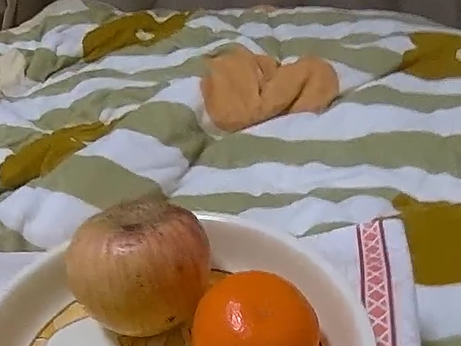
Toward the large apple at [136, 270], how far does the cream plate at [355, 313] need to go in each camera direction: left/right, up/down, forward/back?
4.0 in to the left, then 0.8 in up, then 0.1 in back
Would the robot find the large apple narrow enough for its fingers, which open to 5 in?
yes
